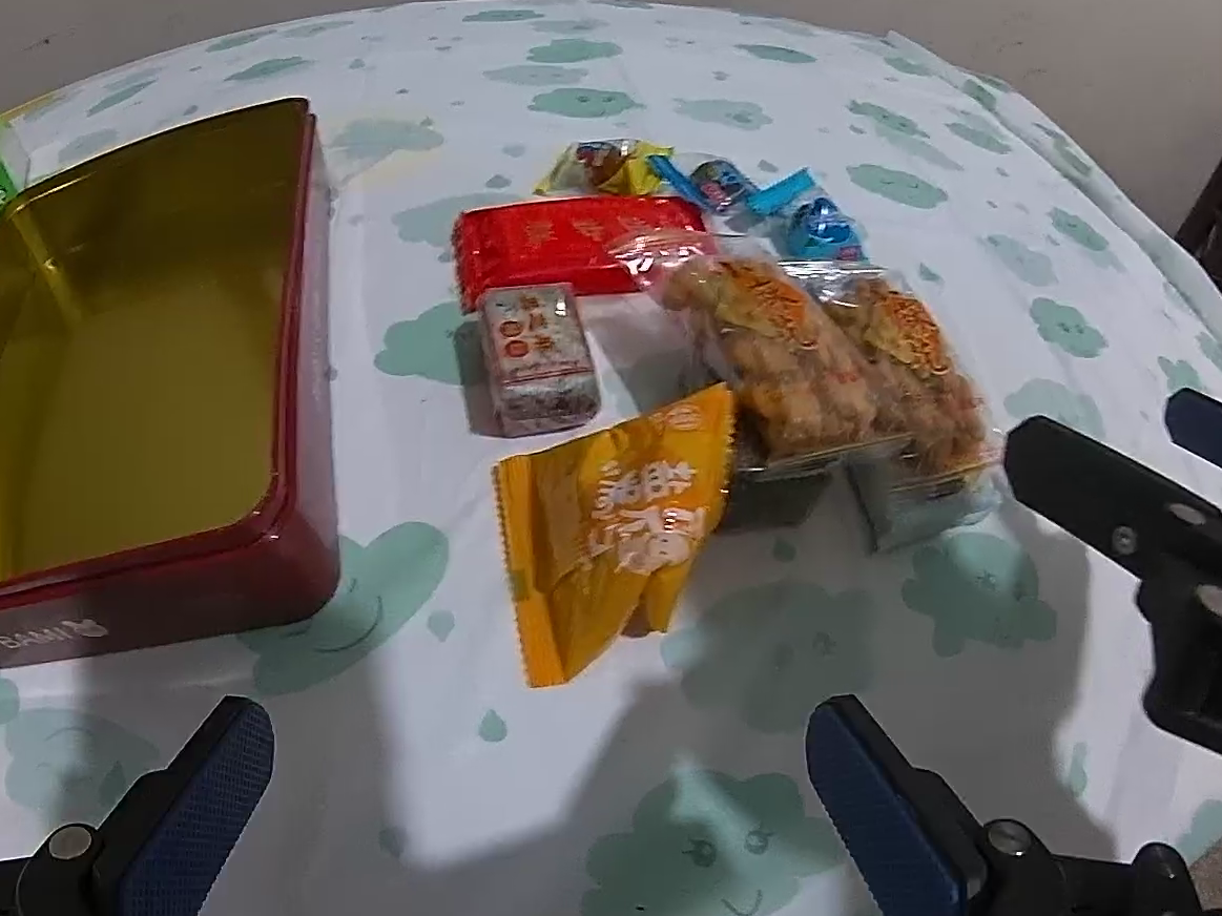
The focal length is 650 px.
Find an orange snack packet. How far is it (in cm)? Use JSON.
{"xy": [607, 516], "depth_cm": 15.4}
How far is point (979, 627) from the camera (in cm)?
17.3
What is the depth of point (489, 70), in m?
0.355
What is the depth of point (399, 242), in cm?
25.5
